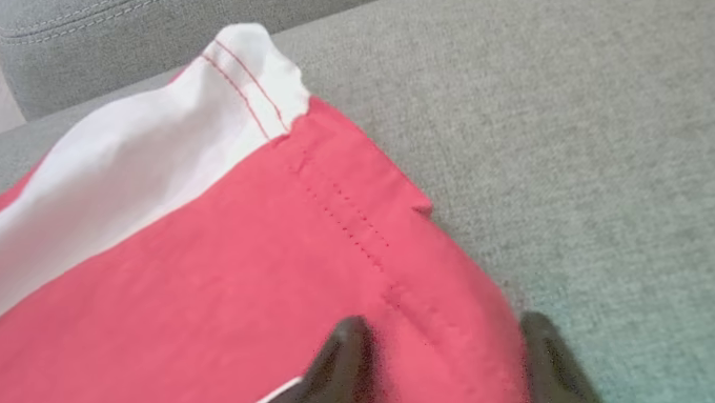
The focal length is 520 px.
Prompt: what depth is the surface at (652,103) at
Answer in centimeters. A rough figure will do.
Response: 11 centimeters

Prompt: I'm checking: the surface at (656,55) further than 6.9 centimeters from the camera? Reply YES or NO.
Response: YES

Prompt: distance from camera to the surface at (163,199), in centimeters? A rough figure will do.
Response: 17 centimeters

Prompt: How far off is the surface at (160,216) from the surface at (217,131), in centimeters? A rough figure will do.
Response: 3 centimeters

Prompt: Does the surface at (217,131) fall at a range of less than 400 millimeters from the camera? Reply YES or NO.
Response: YES

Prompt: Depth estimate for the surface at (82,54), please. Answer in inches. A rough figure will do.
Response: 14 inches

